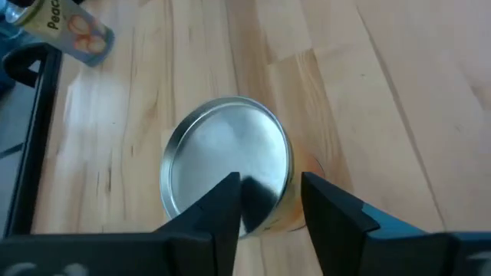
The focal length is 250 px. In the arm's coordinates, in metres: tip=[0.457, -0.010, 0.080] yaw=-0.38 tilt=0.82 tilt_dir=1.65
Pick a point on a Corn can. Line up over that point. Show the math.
Corn can: at (226, 156)
Spot straight below the gripper: (270, 183)
Error right in the image ≈ -0.013 m
Error up in the image ≈ 0.010 m
Image right, in the arm's axes = (cos(yaw), sin(yaw)) = (cos(-0.38), sin(-0.38)) = (0.929, -0.371)
Image up, in the arm's axes = (-sin(yaw), cos(yaw)) = (0.371, 0.929)
Move = error right × image right + error up × image up = -0.013 × (0.929, -0.371) + 0.010 × (0.371, 0.929) = (-0.008, 0.014) m
Goal = tip + move = (0.457, -0.010) + (-0.008, 0.014) = (0.449, 0.004) m
Distance to move = √((-0.008)² + 0.014²) = 0.016 m
Lined up to begin with (within 0.02 m)? 0.016 < 0.02, so yes
